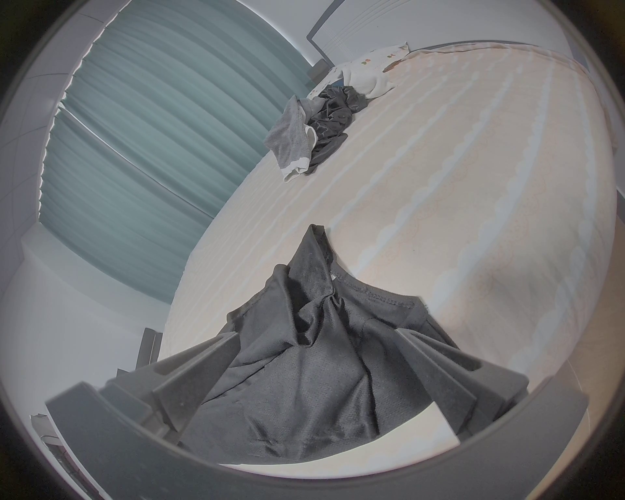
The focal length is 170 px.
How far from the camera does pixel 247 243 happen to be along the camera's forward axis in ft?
1.327

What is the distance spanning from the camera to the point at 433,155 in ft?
0.524

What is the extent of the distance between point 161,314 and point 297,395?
2.784 m

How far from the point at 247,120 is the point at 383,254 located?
164.0cm

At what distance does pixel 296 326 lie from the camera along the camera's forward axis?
0.139 metres

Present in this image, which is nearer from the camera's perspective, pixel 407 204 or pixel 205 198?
pixel 407 204

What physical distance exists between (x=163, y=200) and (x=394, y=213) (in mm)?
1941

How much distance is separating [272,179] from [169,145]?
1375 millimetres

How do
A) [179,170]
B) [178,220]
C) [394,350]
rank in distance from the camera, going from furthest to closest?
[178,220] > [179,170] > [394,350]

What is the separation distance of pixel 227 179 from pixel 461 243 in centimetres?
172.9

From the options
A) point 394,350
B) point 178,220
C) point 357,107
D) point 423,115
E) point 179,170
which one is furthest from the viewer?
point 178,220

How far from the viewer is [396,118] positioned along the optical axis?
24.8 cm

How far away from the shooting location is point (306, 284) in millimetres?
184

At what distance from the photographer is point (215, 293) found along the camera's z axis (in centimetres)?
39.9

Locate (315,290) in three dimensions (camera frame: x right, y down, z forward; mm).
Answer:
(4, 42, 171)

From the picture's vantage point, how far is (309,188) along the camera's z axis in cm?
32.3

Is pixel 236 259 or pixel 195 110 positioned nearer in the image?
pixel 236 259

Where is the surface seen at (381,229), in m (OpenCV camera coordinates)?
(0.072, -0.021, 0.166)

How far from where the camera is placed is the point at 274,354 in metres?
0.144

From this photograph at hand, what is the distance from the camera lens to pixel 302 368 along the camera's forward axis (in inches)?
4.77

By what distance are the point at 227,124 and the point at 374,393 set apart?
5.728ft

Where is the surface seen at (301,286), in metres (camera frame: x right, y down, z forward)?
(-0.012, 0.040, 0.185)

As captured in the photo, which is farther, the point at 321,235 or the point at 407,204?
the point at 321,235
